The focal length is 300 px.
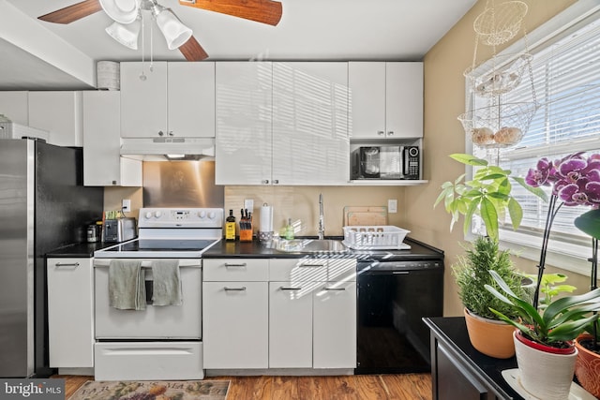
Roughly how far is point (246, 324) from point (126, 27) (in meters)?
1.89

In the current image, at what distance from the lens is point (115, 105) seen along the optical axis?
2428 millimetres

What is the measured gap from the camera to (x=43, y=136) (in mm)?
2340

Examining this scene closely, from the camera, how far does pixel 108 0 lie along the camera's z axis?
1.12m

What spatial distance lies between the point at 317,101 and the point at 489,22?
124cm

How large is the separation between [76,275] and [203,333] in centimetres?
99

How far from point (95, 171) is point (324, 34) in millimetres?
2125

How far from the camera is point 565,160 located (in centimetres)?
80

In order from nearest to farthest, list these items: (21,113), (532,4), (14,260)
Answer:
(532,4) < (14,260) < (21,113)

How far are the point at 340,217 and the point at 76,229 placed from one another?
225cm

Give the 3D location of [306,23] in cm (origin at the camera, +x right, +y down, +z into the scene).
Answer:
(4, -119, 200)

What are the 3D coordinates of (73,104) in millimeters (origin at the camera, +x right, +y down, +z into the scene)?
(-1846, -780, 2412)

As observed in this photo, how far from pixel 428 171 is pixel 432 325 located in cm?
154

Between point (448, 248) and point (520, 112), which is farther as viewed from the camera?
point (448, 248)

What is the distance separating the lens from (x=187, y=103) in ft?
7.99

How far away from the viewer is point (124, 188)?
9.08ft

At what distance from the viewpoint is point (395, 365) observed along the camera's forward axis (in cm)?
214

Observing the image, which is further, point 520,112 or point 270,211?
point 270,211

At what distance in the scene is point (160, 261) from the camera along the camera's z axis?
6.80 ft

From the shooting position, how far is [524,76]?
1496mm

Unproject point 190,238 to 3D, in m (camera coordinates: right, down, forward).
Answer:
(-1.00, 0.35, 2.70)

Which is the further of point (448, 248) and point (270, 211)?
point (270, 211)

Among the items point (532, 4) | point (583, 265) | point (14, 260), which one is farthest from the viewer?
point (14, 260)
